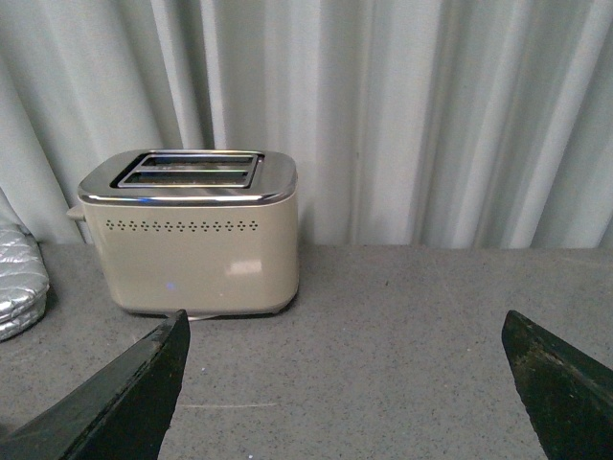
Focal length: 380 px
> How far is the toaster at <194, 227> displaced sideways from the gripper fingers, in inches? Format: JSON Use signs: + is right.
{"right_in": -5.2}
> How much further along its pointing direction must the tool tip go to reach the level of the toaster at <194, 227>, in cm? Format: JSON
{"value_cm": 29.2}
